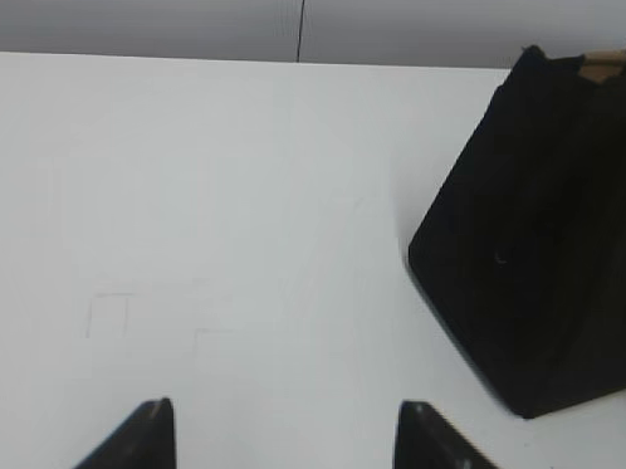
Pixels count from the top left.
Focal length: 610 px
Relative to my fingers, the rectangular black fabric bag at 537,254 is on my right.
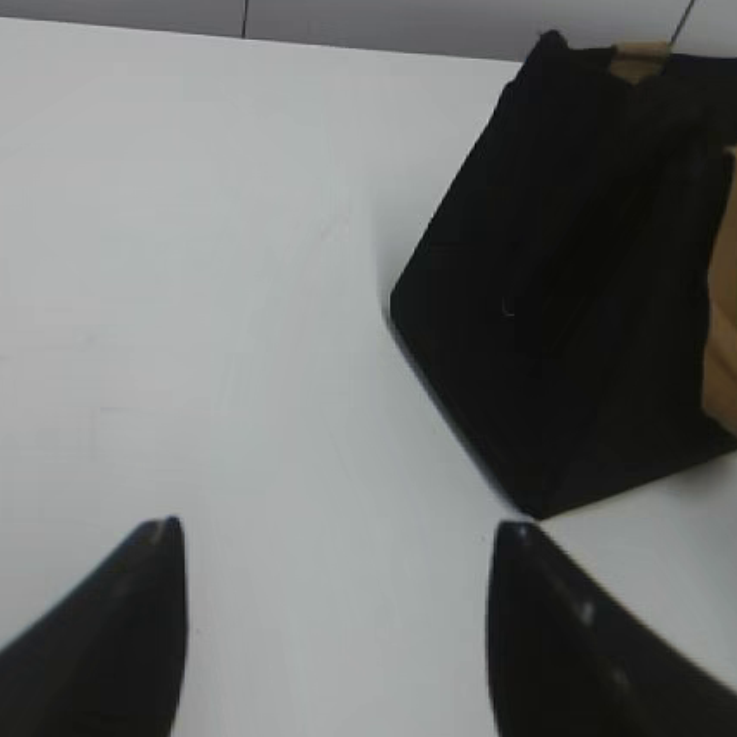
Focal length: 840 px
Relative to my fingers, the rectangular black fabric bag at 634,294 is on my right.
